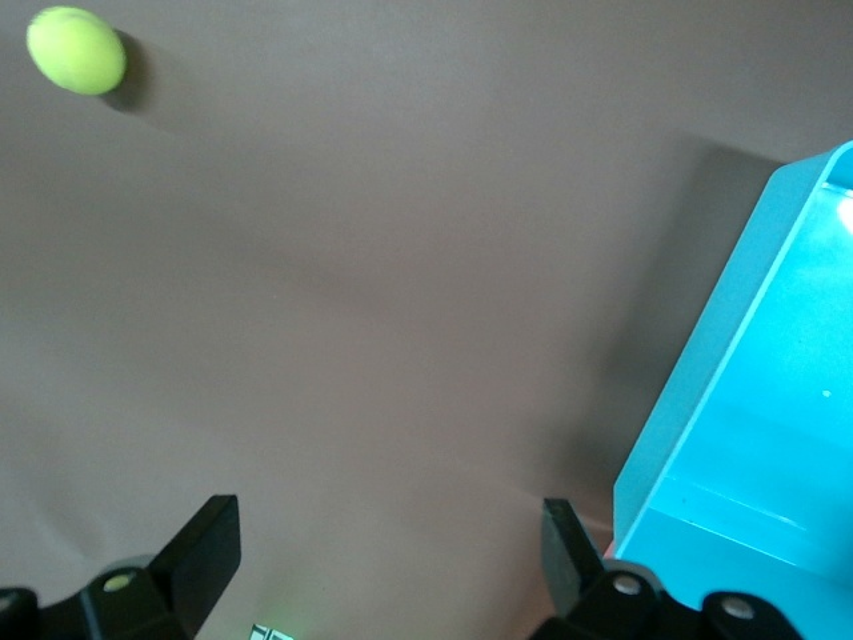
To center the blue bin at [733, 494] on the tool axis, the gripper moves 10.8 in to the right and 4.7 in down.
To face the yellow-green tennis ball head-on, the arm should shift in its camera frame up.
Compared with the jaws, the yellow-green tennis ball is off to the left.
